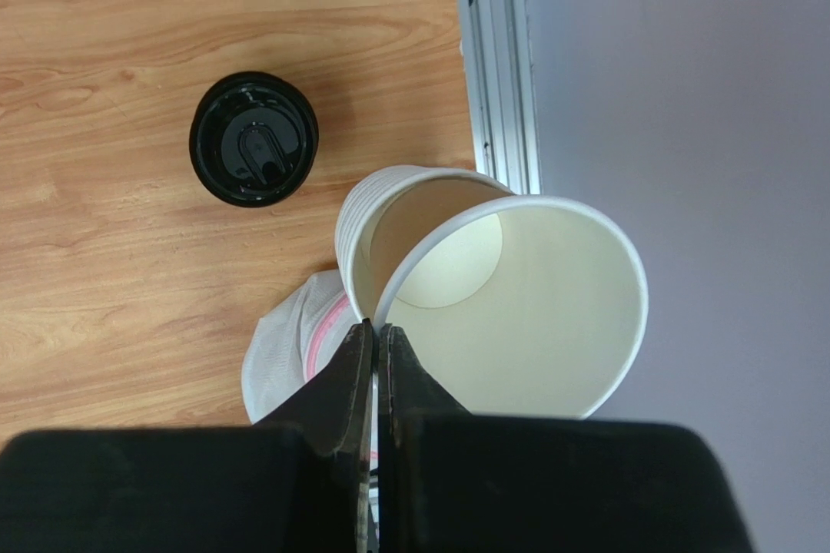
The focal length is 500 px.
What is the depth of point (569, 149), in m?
0.376
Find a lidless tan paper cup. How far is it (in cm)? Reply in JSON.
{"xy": [501, 271], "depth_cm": 20.9}
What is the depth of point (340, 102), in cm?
39.7
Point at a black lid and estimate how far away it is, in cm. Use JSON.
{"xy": [255, 127], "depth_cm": 36.2}
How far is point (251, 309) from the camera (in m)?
0.438
